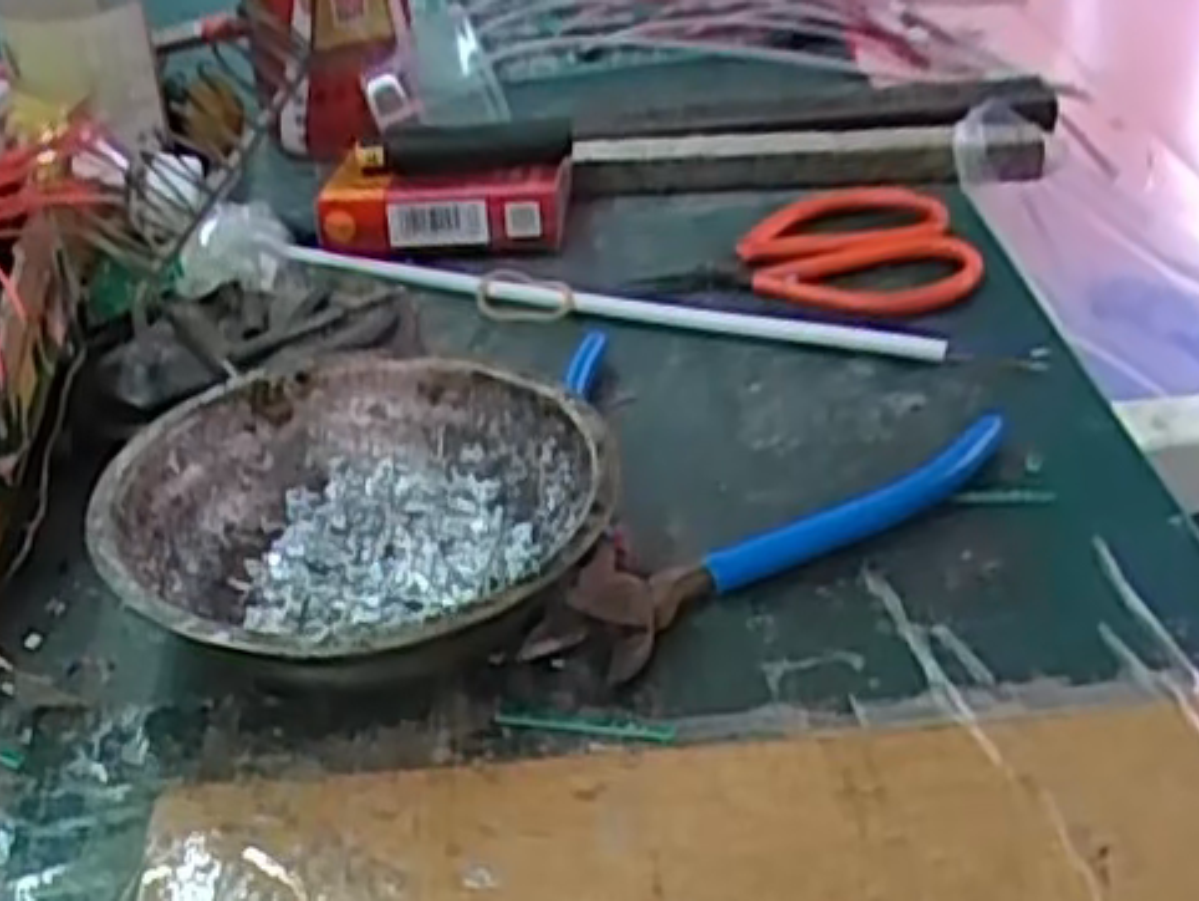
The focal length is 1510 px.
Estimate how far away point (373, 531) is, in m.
0.36
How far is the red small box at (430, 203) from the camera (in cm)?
55.5
